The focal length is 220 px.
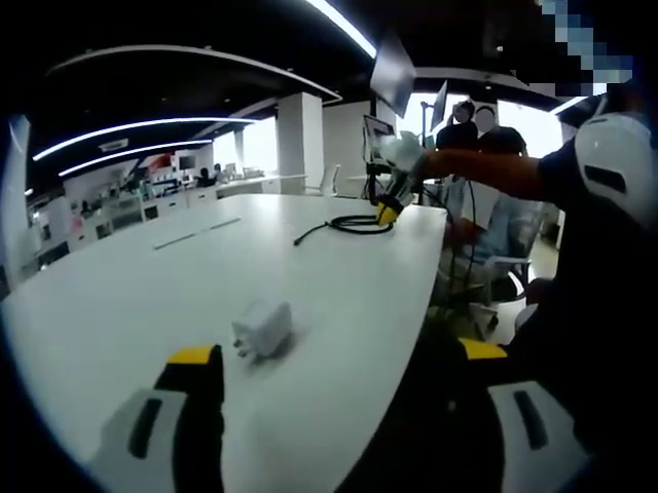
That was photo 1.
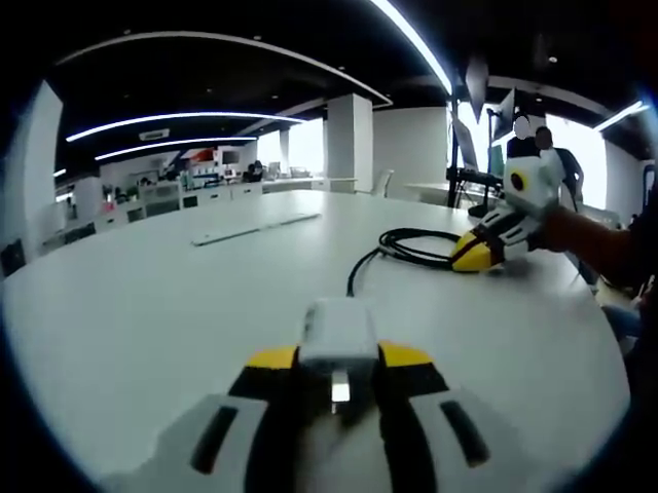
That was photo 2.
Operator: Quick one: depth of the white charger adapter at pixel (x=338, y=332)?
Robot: It's about 0.103 m away.
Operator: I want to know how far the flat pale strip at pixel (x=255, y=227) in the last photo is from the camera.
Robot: Approximately 0.423 m.
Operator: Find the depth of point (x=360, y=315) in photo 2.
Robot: Roughly 0.115 m.
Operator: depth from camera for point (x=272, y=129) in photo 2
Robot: 5.871 m.
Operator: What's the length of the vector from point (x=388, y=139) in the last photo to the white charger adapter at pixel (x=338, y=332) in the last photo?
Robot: Approximately 5.430 m.
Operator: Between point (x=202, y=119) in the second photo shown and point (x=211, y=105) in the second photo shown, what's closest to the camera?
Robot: Point (x=211, y=105) in the second photo shown is closer.
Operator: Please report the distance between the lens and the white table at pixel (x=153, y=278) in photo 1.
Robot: Depth: 0.297 m.
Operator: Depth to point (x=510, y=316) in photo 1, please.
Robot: Looks like 1.117 m.
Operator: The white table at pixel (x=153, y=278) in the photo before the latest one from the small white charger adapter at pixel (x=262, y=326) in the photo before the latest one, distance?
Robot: Best guess: 0.304 m.
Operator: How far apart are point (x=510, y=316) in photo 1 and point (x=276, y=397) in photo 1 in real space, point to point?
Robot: It's about 1.649 m.
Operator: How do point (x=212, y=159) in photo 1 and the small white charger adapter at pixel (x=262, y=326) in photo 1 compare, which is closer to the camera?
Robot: Pretty sure it's the small white charger adapter at pixel (x=262, y=326) in photo 1.
